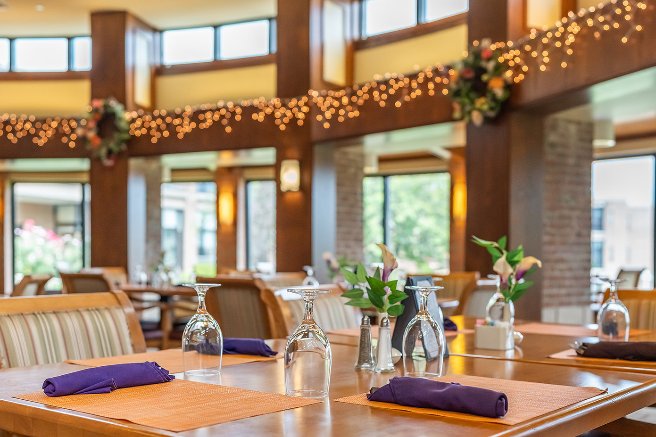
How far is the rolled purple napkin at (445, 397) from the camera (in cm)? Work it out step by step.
Edge pixels: (370, 390), (507, 408)
True size: about 23.6 cm
Size in pixels = sqrt((507 - 370)^2 + (408 - 390)^2) = 138 px
Focal length: about 700 px
Depth = focal length * true size / size in pixels = 700 * 23.6 / 138 = 119.7 cm
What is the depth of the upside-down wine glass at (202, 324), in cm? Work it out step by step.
Edge pixels: (202, 283), (202, 375)
True size: about 20.5 cm
Size in pixels = 375 - 283 = 92 px
Depth = focal length * true size / size in pixels = 700 * 20.5 / 92 = 156.0 cm
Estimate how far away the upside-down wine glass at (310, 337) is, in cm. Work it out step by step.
Edge pixels: (308, 289), (308, 397)
True size: about 21.0 cm
Size in pixels = 397 - 289 = 108 px
Depth = focal length * true size / size in pixels = 700 * 21.0 / 108 = 136.1 cm
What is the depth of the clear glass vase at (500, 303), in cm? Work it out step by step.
Edge pixels: (500, 277), (498, 322)
True size: about 13.7 cm
Size in pixels = sqrt((500 - 498)^2 + (322 - 277)^2) = 45 px
Depth = focal length * true size / size in pixels = 700 * 13.7 / 45 = 213.1 cm
